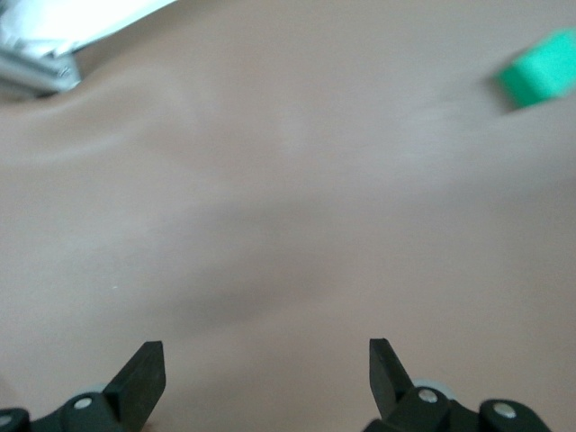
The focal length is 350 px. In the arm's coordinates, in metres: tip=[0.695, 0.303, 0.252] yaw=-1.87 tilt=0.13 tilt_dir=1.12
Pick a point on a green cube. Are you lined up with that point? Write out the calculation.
Green cube: at (541, 76)
Spot straight below the gripper: (307, 246)
Error right in the image ≈ 0.228 m
Error up in the image ≈ 0.174 m
Image right, in the arm's axes = (cos(yaw), sin(yaw)) = (cos(-1.87), sin(-1.87)) = (-0.295, -0.956)
Image up, in the arm's axes = (-sin(yaw), cos(yaw)) = (0.956, -0.295)
Move = error right · image right + error up · image up = 0.228 · (-0.295, -0.956) + 0.174 · (0.956, -0.295) = (0.099, -0.269) m
Goal = tip + move = (0.695, 0.303) + (0.099, -0.269) = (0.794, 0.034) m
Length of the move = √(0.099² + (-0.269)²) = 0.287 m
Lined up (within 0.02 m)? 0.287 ≥ 0.02, so no
